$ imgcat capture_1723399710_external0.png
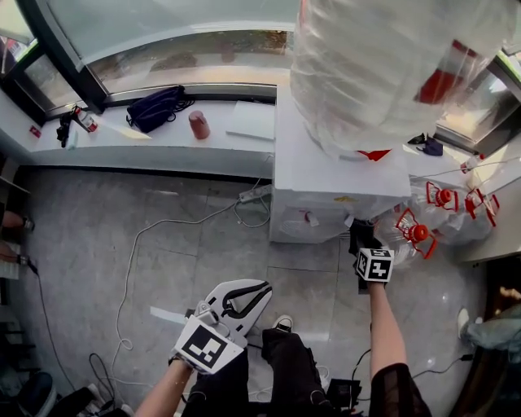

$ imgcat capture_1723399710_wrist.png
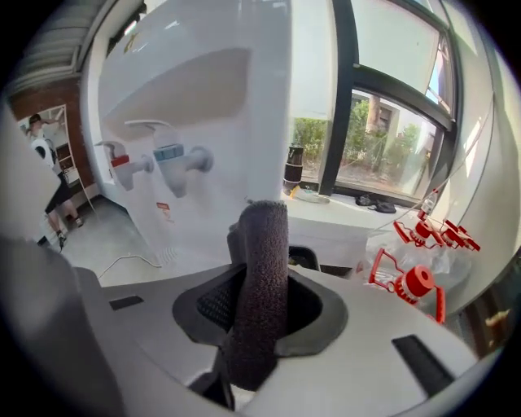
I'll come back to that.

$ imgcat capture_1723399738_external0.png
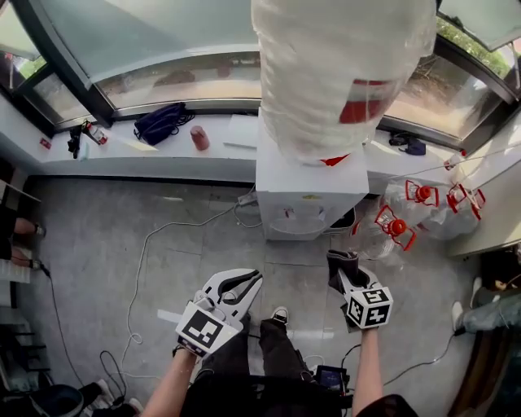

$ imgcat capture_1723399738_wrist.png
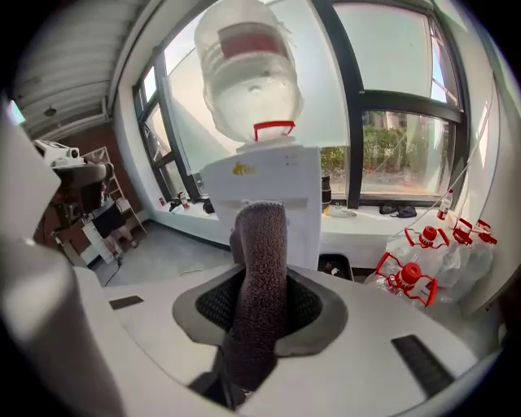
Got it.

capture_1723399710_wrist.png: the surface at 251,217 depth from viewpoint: 3.6 in
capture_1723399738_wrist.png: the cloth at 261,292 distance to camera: 2.8 in
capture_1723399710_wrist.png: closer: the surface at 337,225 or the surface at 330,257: the surface at 337,225
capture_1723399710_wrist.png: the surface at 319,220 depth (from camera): 18.8 in
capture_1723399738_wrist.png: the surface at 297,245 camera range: 12.8 in
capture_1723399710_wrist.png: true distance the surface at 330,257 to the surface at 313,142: 25.1 in
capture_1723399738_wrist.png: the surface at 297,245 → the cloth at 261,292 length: 10.9 in
